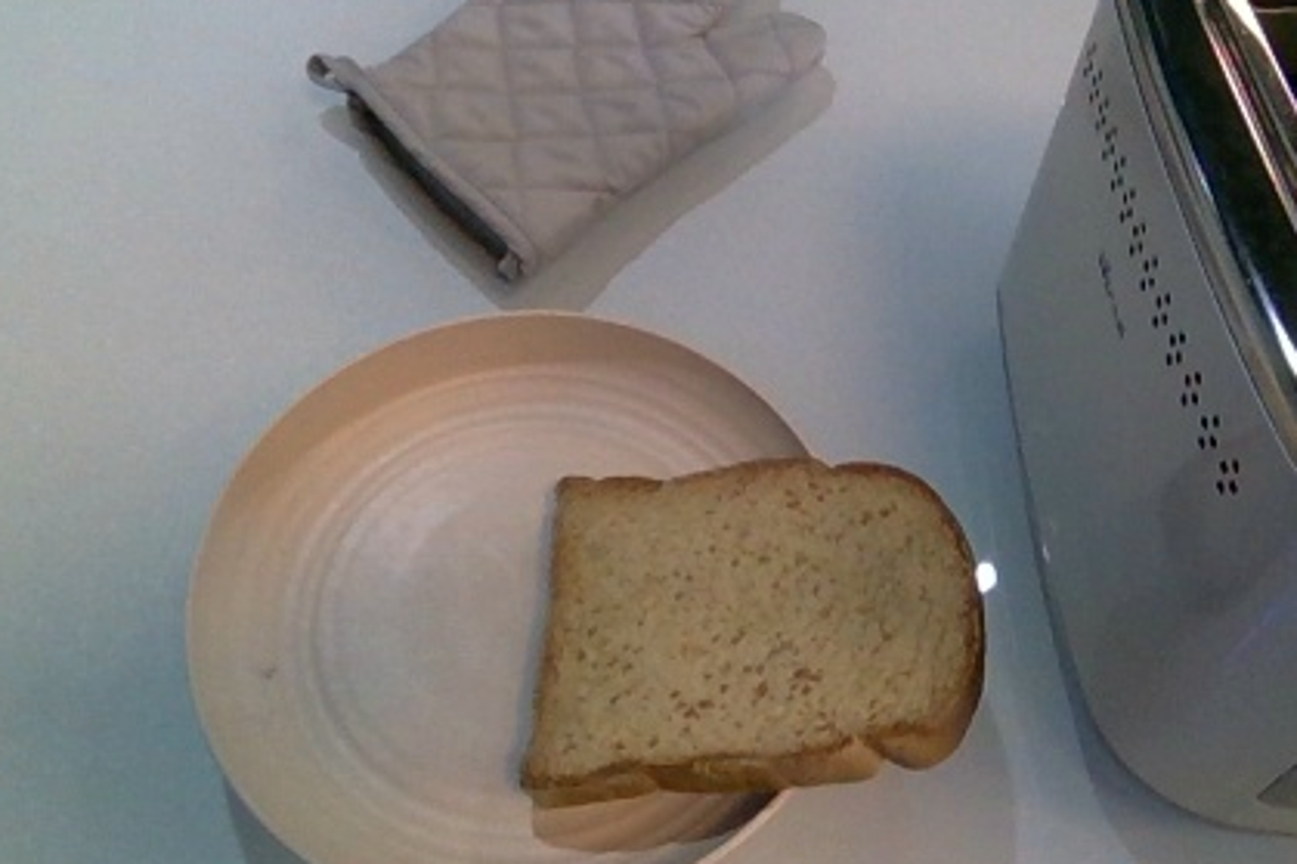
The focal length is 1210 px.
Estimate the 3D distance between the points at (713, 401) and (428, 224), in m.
0.17
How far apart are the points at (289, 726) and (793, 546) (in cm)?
17.8
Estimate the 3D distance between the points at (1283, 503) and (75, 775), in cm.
37.9
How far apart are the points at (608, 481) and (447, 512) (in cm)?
6.5
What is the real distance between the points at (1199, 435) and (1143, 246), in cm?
6.2
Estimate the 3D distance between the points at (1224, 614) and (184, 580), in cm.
32.1
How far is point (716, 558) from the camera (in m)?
0.41
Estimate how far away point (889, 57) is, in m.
0.60
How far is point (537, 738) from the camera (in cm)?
38.5
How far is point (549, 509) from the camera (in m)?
0.46
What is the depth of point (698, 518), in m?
0.42
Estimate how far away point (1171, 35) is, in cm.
36.3
